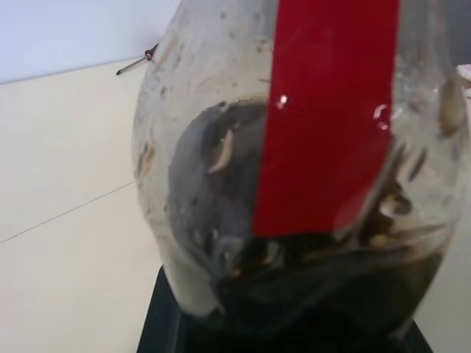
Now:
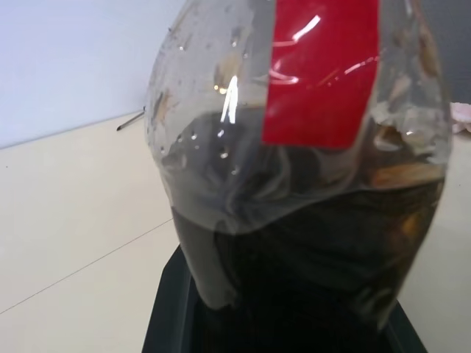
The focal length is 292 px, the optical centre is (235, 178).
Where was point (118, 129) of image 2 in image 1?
[117, 74]
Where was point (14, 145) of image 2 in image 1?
[5, 84]
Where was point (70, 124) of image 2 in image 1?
[64, 66]
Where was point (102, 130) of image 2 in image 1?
[99, 74]
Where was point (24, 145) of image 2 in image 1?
[16, 85]
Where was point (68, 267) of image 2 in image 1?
[66, 206]
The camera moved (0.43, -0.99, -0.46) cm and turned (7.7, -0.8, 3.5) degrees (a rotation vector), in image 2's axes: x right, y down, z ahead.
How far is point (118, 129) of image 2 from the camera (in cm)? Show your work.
In image 1: (117, 74)
Lens distortion: small
Corrected for the turn = (117, 74) rotated by (-7.7, 0.8, -3.5) degrees = (121, 124)
Disparity in y = 124 - 129 = -5 px, too small to triangulate
Estimated depth ≈ 50.1 cm
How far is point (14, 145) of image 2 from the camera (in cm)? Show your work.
In image 1: (5, 84)
Lens distortion: small
Corrected for the turn = (5, 84) rotated by (-7.7, 0.8, -3.5) degrees = (14, 140)
Disparity in y = 140 - 145 = -5 px, too small to triangulate
Estimated depth ≈ 48.2 cm
